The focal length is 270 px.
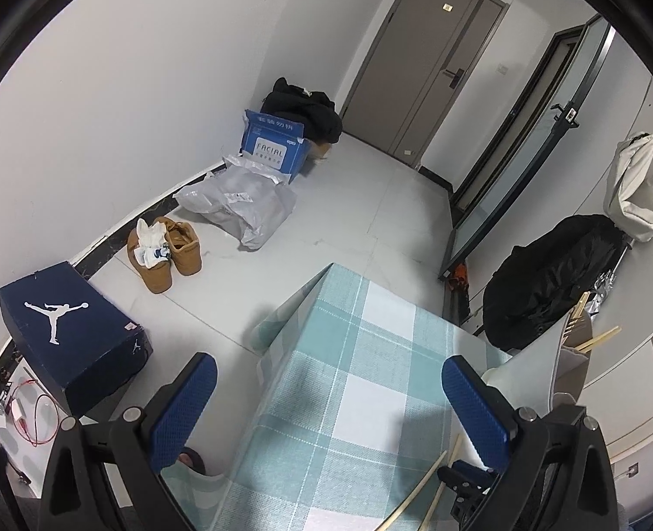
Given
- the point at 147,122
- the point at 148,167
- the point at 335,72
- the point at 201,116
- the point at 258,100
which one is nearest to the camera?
the point at 147,122

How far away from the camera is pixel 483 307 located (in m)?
0.71

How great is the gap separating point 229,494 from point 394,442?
165mm

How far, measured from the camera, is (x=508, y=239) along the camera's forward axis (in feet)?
3.14

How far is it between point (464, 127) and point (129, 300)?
253.4cm

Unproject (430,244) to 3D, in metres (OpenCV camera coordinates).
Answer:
(0.583, -0.123, 1.422)

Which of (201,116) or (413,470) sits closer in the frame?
(413,470)

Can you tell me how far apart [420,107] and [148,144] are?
2.15 meters

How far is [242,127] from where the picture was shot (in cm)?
106.6

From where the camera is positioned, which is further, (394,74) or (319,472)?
(394,74)

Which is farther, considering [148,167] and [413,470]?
[148,167]

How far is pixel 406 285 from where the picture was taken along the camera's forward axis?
3.576 feet

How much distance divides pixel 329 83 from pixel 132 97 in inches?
67.24

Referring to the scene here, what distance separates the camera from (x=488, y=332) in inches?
24.97

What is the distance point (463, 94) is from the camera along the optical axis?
1.72 m

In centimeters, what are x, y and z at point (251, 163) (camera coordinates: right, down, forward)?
(-32.5, -44.8, 108.2)

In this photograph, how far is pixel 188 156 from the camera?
2.742 ft

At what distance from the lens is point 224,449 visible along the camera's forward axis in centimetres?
46.8

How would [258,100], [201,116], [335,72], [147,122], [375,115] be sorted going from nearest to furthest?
[147,122] → [201,116] → [258,100] → [335,72] → [375,115]

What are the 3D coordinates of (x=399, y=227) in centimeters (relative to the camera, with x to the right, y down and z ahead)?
(39.3, -20.5, 140.2)

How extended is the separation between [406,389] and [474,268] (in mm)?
1093

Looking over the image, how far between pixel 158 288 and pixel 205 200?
1.035 ft

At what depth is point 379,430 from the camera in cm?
22.4
